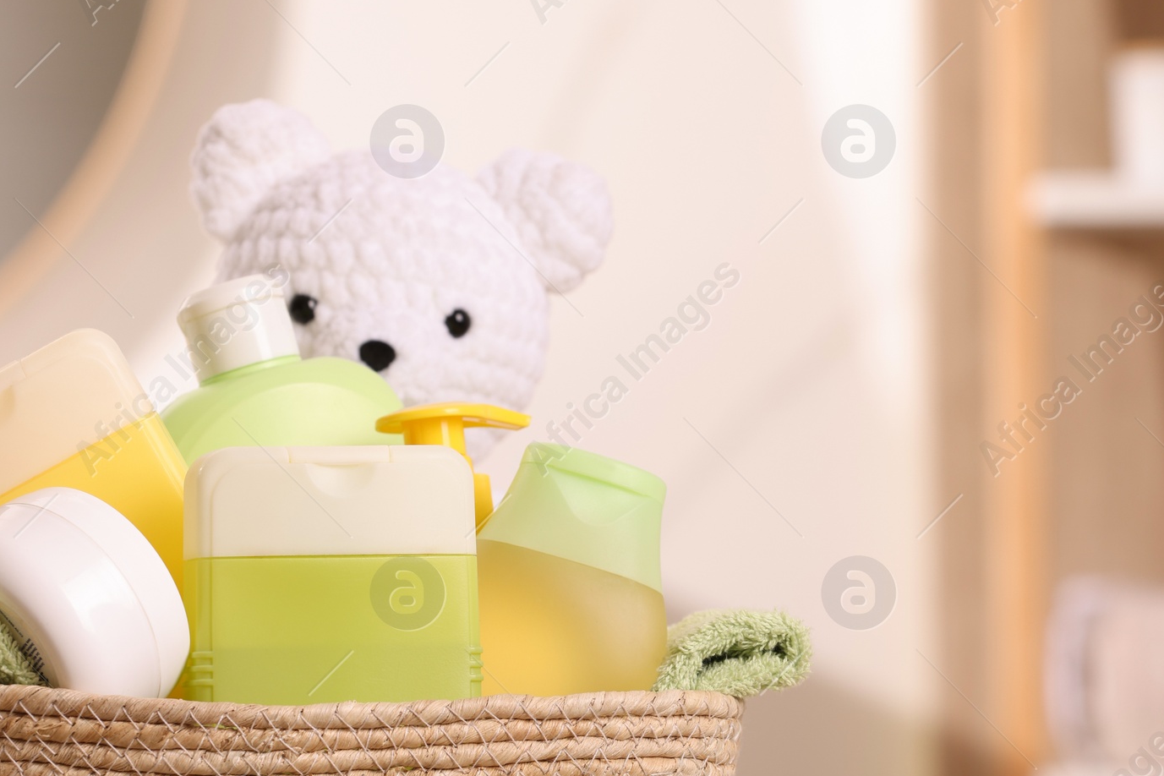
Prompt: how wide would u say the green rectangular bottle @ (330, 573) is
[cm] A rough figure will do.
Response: about 7 centimeters

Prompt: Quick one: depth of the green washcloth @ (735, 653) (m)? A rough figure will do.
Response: about 0.70 meters

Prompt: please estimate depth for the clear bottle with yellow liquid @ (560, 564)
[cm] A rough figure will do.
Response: about 68 centimeters

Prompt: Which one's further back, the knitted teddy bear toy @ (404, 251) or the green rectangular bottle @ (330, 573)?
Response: the knitted teddy bear toy

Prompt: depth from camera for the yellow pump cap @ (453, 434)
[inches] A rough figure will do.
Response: about 28 inches

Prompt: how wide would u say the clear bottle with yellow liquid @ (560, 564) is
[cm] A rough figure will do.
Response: about 5 centimeters

